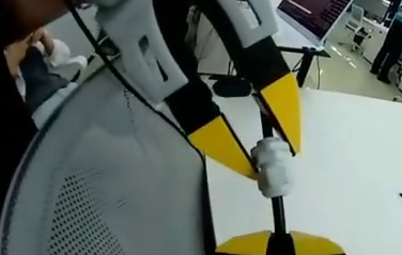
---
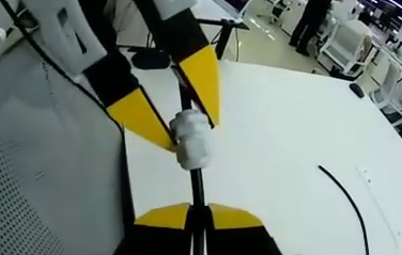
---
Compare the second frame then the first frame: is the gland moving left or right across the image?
right
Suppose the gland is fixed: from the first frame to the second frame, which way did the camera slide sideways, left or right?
right
